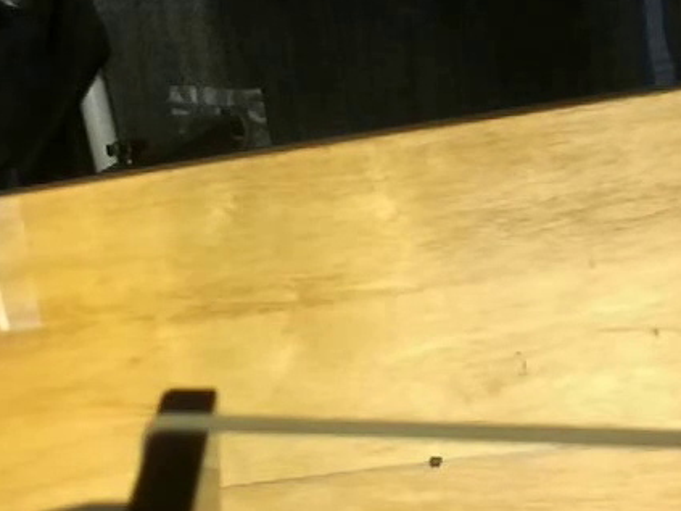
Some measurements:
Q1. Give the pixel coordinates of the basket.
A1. Not visible

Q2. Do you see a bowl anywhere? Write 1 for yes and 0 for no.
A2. 0

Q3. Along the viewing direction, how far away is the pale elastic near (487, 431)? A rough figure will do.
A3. 51 centimeters

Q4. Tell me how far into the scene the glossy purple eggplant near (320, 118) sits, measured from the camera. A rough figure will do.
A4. Not in view

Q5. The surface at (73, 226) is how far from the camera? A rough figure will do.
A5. 50 centimeters

